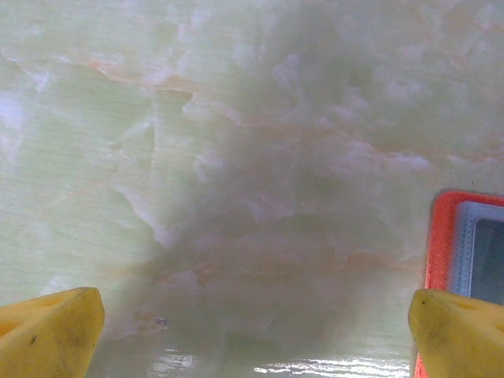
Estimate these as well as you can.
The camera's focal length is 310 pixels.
How deep is the orange folding card holder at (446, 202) relative to the fingertips, in the gripper's pointing direction, in centimeters? Tell me briefly.
That'd be 4.2 cm.
Q: lateral offset of the orange folding card holder from the end effector's fingertips. Measure in centimeters. Tell me briefly.
Close to 7.9 cm to the right.
